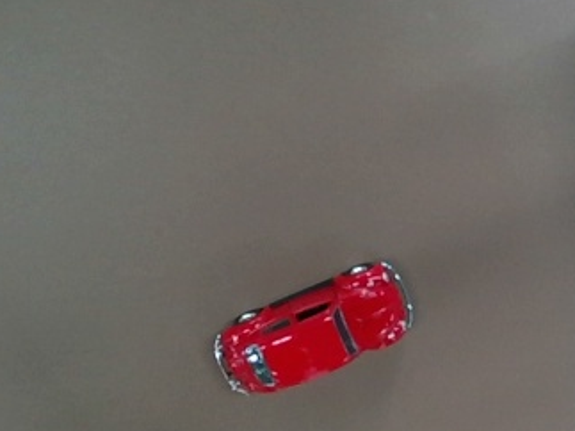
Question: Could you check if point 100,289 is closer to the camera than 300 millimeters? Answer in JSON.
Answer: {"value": false}

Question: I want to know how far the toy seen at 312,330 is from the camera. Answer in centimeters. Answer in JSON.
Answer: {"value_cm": 36.7}

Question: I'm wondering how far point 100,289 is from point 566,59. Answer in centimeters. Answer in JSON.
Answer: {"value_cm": 29.0}

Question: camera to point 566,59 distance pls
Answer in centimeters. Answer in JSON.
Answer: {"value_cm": 38.0}

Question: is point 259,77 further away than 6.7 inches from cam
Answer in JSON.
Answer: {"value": true}

